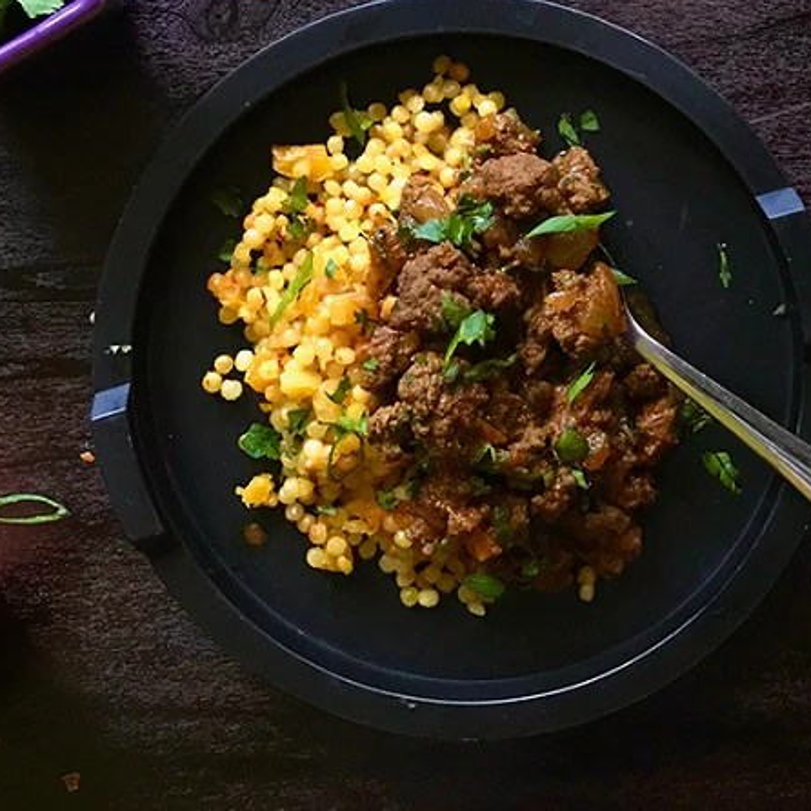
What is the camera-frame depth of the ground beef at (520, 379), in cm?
38.5
